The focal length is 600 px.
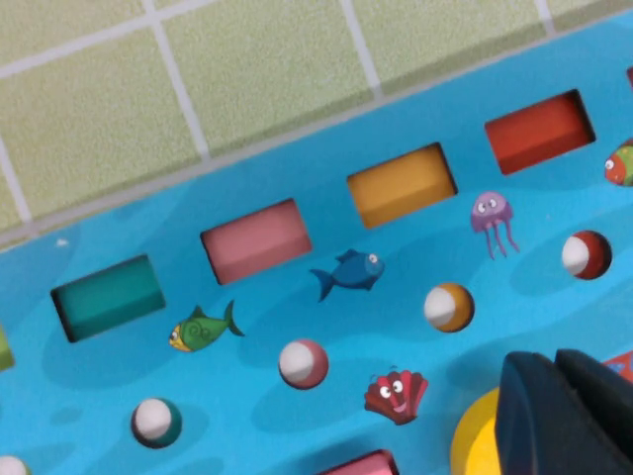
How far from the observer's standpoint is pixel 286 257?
0.15 meters

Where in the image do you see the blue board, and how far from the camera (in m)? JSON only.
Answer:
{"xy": [248, 328], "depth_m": 0.147}

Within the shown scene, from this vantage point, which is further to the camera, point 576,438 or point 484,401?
point 484,401

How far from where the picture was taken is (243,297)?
14.8 centimetres

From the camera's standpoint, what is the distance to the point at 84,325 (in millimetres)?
150

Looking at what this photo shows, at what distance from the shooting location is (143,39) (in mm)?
161

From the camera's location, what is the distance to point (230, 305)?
0.15 m

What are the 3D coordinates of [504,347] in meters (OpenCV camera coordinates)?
(0.046, 0.026, 0.149)

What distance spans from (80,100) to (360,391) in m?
0.10

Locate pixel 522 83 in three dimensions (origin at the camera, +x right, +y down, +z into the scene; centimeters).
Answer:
(5.1, -4.0, 15.2)

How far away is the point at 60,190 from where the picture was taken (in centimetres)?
15.8

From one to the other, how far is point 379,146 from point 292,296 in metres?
0.04

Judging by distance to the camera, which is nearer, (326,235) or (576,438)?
(576,438)

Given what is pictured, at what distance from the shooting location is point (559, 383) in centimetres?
9.8

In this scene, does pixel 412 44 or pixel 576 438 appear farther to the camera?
pixel 412 44

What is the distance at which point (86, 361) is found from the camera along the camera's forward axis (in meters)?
0.15

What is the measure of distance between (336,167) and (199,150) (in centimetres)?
3.7

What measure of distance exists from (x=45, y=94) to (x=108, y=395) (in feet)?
0.26
